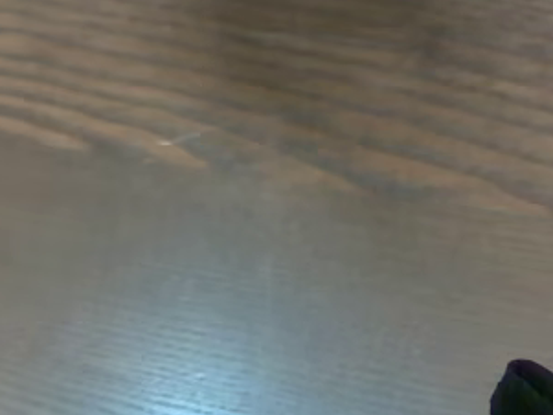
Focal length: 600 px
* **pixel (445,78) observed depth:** 29.3 centimeters
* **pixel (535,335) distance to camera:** 28.9 centimeters
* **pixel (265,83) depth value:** 29.3 centimeters
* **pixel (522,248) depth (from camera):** 29.0 centimeters
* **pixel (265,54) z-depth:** 29.4 centimeters
